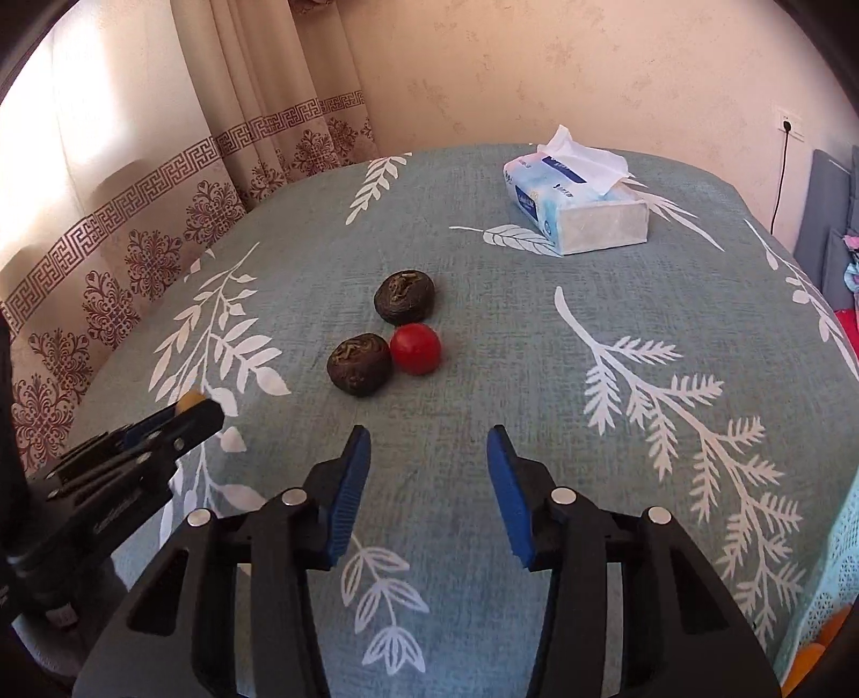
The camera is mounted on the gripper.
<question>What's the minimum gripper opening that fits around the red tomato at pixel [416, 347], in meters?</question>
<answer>0.029</answer>
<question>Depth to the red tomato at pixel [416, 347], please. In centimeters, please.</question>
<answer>18.1</answer>
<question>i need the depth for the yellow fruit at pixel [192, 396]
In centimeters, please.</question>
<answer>15.4</answer>
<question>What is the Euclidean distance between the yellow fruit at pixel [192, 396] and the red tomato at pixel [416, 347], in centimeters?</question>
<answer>13.4</answer>
